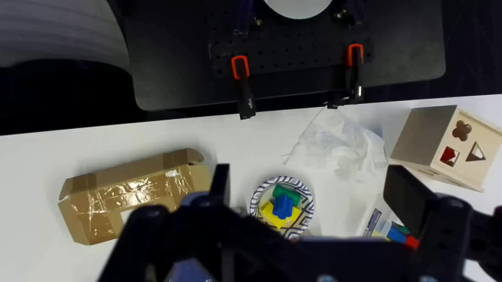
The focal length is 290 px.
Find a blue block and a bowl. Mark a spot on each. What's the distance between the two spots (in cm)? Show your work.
Blue block: at (282, 206), depth ≈ 65.5 cm
Bowl: at (307, 204), depth ≈ 68.8 cm
Offset across the image ≈ 6.2 cm
Depth offset = 68.8 - 65.5 = 3.3 cm
Distance = sqrt(offset across the image^2 + depth offset^2) = sqrt(6.2^2 + 3.3^2) = 7.0 cm
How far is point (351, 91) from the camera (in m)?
0.528
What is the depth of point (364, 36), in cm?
54.4
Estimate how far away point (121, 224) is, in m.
0.618
